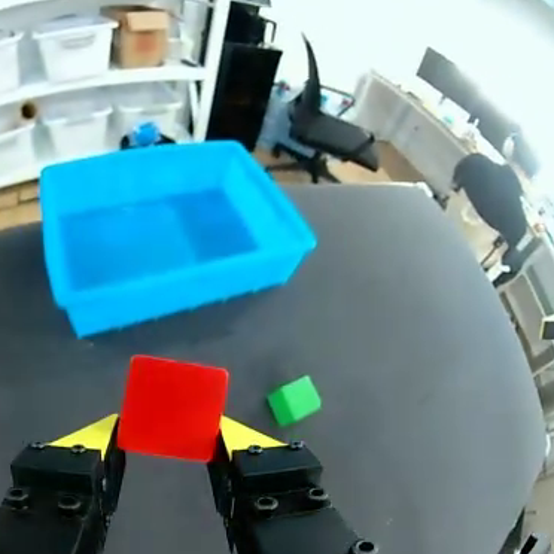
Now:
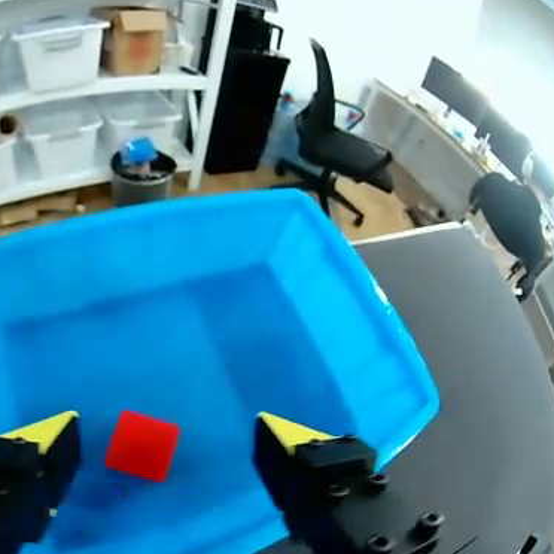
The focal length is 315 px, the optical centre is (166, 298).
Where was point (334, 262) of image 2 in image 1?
[253, 180]
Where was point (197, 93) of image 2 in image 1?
[197, 82]
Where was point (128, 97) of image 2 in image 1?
[136, 87]
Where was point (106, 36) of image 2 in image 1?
[115, 34]
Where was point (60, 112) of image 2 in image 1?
[74, 100]
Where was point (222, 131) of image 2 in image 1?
[220, 117]
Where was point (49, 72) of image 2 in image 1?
[66, 65]
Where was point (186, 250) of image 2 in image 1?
[168, 177]
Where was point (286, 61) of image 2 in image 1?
[279, 53]
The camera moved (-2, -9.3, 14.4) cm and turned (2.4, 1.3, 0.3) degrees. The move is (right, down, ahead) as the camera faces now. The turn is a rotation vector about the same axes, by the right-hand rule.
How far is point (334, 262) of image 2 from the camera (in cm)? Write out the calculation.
Match in image 1: (253, 180)
Lens distortion: too large to triangulate
Depth ≈ 17.8 cm
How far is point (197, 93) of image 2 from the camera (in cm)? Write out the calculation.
Match in image 1: (197, 82)
Lens distortion: too large to triangulate
Depth ≈ 117.4 cm
